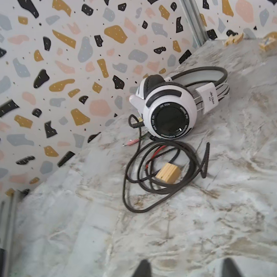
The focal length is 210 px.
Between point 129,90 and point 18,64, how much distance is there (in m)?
0.283

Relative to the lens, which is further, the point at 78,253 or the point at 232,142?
the point at 78,253

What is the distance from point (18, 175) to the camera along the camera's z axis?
2.249ft

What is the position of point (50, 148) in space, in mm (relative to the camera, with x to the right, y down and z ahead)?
(-243, 29, 693)

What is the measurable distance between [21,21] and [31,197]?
0.401m

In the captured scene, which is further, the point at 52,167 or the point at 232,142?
the point at 52,167

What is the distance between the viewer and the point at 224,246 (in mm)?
220

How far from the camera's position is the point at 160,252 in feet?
0.874

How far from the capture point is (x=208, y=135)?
365mm

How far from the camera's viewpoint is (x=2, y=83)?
0.619 meters

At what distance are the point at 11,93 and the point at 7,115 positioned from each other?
5.5 centimetres

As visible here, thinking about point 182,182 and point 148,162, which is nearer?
point 182,182

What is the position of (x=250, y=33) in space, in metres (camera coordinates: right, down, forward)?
(0.313, -0.276, 0.552)

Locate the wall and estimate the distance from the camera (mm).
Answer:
(52,92), 656 mm

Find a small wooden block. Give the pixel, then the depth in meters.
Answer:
[168,172], 0.339 meters

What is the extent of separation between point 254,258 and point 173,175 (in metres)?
0.165

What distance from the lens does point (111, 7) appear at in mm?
643

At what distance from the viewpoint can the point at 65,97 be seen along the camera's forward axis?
66.9 cm

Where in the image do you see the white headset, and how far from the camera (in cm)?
(169, 107), 35.8 cm

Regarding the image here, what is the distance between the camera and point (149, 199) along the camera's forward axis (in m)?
0.343
